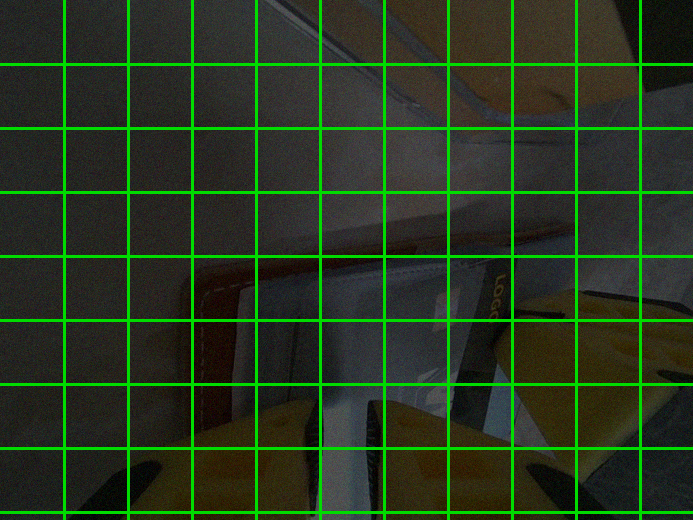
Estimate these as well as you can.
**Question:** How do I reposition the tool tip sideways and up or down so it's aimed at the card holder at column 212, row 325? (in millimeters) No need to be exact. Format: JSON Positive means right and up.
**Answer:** {"right_mm": -23, "up_mm": 30}

